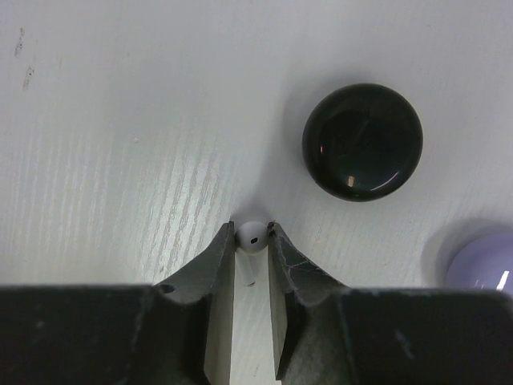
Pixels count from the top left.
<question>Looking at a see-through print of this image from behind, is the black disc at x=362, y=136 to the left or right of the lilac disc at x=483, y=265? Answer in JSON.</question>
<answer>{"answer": "right"}</answer>
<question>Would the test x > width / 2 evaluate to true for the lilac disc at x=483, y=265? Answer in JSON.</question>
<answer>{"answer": "yes"}</answer>
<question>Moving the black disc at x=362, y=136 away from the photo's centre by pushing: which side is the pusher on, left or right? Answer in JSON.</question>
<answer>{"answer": "left"}</answer>
